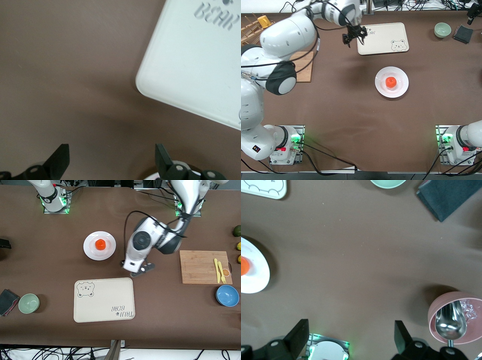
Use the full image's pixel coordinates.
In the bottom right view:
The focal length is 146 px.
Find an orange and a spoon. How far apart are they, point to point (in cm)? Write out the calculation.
Orange: pixel (244, 266), depth ≈ 49.8 cm
Spoon: pixel (455, 316), depth ≈ 49.7 cm
Gap in the image plane ≈ 75.0 cm
Depth gap = 49.8 - 49.7 = 0.1 cm
Distance = √(gap in the image plane² + depth gap²) = √(75.0² + 0.1²) = 75.0 cm
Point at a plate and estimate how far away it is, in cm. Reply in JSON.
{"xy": [256, 277], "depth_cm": 53.7}
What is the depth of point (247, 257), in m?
0.512
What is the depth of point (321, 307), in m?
0.595
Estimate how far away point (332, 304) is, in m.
0.585
